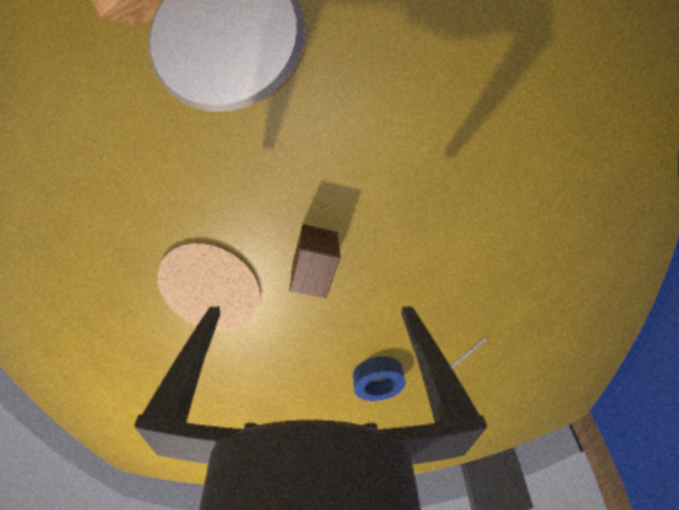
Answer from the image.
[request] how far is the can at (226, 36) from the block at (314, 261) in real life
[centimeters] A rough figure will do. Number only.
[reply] 14
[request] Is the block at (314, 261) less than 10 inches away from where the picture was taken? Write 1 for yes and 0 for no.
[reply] 1
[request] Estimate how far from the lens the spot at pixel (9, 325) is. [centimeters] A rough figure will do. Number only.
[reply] 26
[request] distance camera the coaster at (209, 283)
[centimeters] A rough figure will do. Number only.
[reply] 23
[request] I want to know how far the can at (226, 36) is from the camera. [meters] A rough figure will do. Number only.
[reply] 0.12
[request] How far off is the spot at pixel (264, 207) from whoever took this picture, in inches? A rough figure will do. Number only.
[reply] 8
